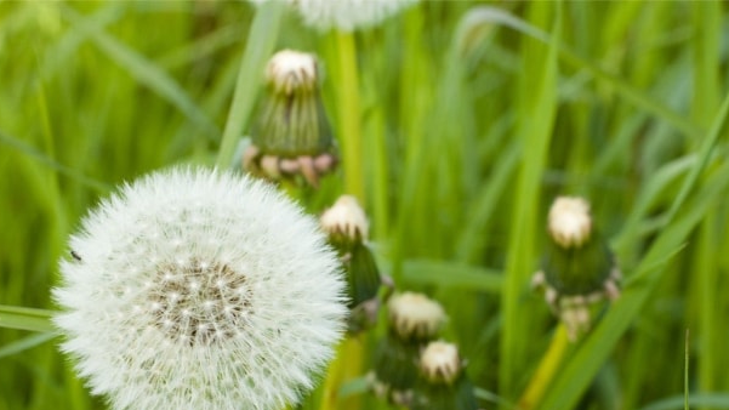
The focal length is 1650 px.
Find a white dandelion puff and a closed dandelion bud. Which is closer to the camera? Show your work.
White dandelion puff: pixel (199, 302), depth ≈ 25.2 cm
Closed dandelion bud: pixel (576, 265), depth ≈ 31.1 cm
Comparison: 25.2 < 31.1
Closer to the camera: white dandelion puff
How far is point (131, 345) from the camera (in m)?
0.254
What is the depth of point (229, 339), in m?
0.252
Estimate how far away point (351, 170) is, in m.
0.325
